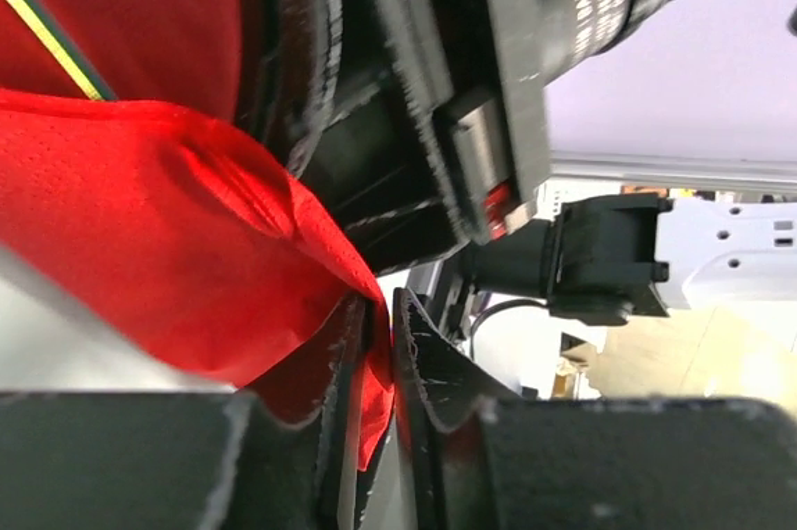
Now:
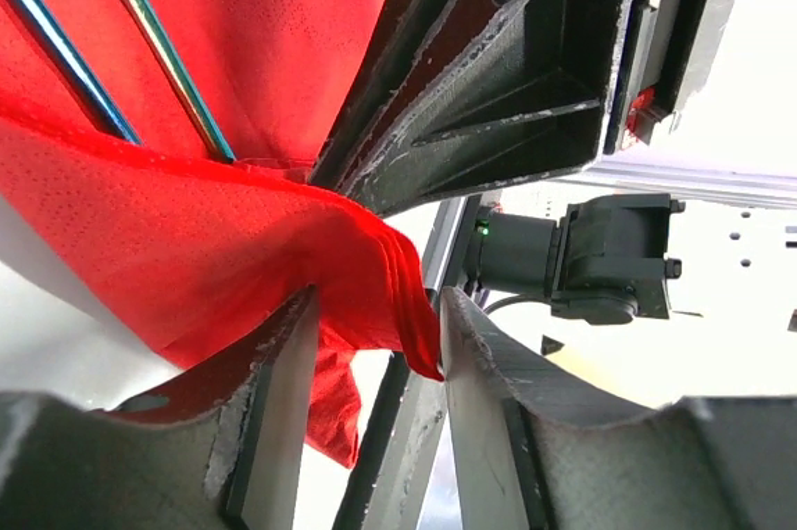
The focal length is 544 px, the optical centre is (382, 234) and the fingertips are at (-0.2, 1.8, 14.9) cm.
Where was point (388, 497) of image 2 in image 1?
[386, 503]
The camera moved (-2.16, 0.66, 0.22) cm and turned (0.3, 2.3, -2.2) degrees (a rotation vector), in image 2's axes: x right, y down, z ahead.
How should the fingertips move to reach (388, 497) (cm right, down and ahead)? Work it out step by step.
Match in image 1: (386, 503)
Lens distortion: small
Without the rotation = (386, 503) rotated by (-0.3, -2.3, 2.2) degrees = (354, 506)
Parallax in x = 354 - 388 = -34 px
Pixels from centre = 354 - 382 = -28 px
Depth = (focal length * move right - pixels from centre * move ahead) / parallax = (544 * (-2.16) - (-28) * 0.22) / (-34) = (-1175.04 - (-6.16)) / (-34) = -1168.88 / (-34) = 34.4 cm
Right of the camera = (x - centre x) * depth / focal length = (388 - 382) * 34.4 / 544 = 0.4 cm
Down from the camera = (y - centre y) * depth / focal length = (497 - 234) * 34.4 / 544 = 16.6 cm
From the fingertips = (right, down, depth) - fingertips = (0.4, 16.6, 34.4) - (-0.2, 1.8, 14.9) = (0.6, 14.8, 19.5) cm
Between the fingers? no
